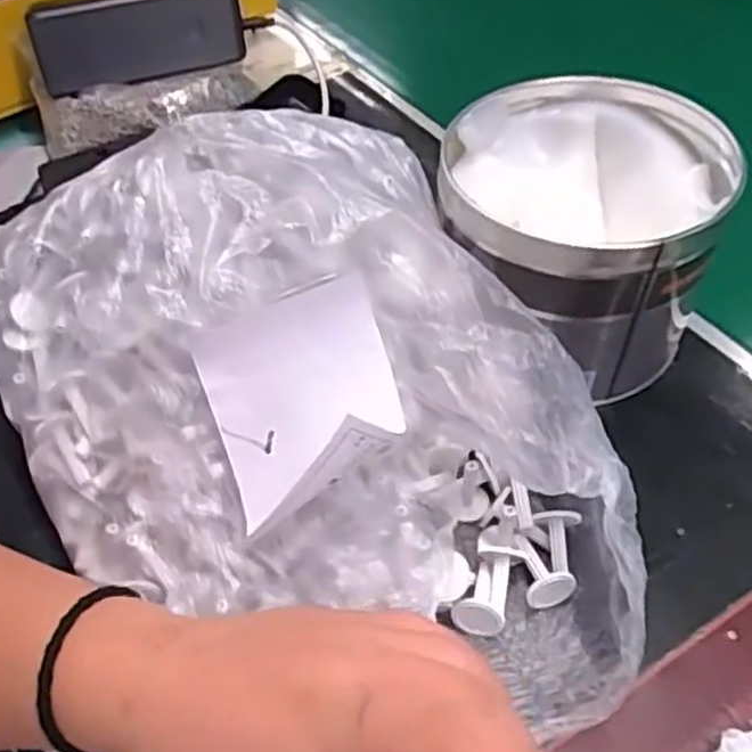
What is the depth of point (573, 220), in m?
0.343
